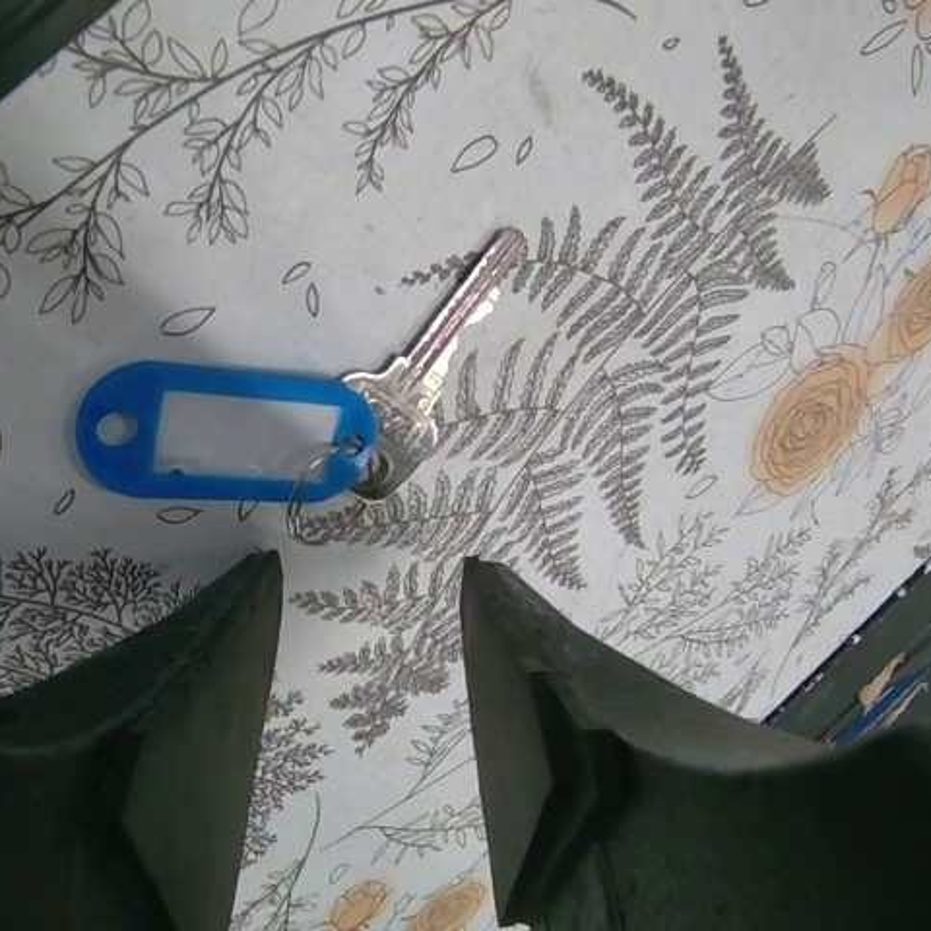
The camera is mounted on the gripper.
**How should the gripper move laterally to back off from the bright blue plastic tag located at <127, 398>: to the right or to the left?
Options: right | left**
right

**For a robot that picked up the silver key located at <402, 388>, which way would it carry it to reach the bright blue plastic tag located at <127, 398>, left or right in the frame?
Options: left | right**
left

